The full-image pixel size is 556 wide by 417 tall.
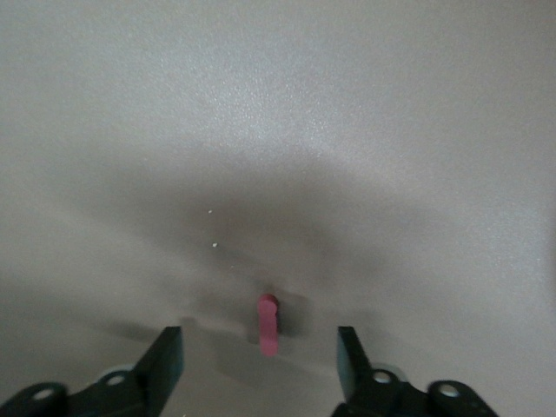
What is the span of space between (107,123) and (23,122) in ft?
0.119

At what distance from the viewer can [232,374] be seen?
0.556 ft

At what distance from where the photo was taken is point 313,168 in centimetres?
15.4

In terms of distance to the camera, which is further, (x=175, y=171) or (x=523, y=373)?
(x=523, y=373)

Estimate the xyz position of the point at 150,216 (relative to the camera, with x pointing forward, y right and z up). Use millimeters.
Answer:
(155, -60, -2)

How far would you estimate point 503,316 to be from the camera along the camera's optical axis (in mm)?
171

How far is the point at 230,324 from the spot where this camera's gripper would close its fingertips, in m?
0.016

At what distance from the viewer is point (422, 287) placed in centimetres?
16.6

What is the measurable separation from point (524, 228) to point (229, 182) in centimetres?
14.5

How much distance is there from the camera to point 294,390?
0.173 meters

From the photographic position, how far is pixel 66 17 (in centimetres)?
14.0

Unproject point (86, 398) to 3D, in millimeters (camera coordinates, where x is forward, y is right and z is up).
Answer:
(107, -62, -60)

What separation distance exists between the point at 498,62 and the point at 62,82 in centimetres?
19.3

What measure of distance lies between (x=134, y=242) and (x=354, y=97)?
12.0 cm

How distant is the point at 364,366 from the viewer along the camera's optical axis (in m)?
0.119

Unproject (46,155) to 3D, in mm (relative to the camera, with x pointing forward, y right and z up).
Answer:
(148, -104, 25)

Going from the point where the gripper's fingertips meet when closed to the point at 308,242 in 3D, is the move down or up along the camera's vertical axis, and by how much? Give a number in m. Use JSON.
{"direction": "up", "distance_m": 0.048}

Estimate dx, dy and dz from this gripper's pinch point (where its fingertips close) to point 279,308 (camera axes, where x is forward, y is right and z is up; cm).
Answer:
(0.1, 1.0, 1.5)

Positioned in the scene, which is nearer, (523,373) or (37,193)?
(37,193)

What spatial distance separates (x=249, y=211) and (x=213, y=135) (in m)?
0.038

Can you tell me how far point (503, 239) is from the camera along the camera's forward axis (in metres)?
0.164

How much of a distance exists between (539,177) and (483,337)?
0.277 ft

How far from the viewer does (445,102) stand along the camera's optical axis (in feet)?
0.498

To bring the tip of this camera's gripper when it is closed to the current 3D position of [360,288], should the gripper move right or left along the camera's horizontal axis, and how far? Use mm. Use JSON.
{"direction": "right", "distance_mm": 49}

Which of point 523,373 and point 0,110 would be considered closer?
point 0,110
